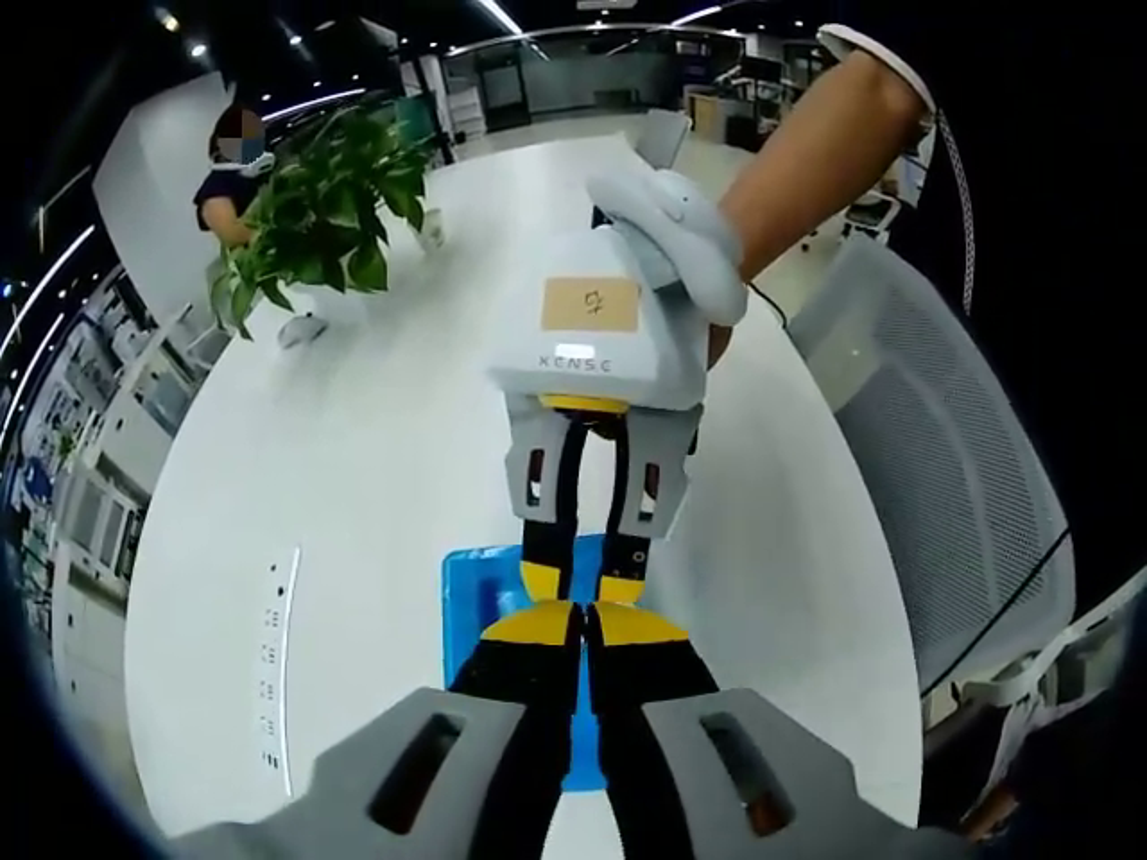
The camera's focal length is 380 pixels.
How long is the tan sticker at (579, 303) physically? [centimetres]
Approx. 2.5 centimetres
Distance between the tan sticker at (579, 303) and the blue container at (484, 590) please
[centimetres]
Approx. 24.7 centimetres
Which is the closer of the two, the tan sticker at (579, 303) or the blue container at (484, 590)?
The tan sticker
